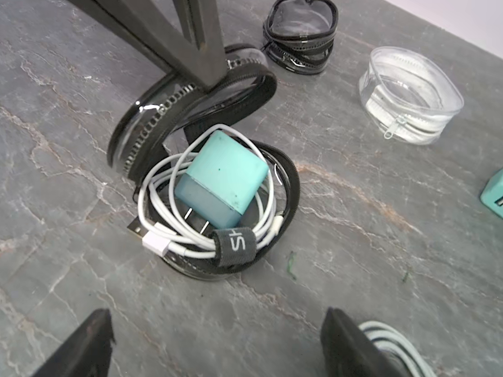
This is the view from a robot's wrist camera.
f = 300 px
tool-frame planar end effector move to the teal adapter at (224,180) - right by 0.4 centimetres and up by 1.2 centimetres
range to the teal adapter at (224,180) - 14.9 centimetres
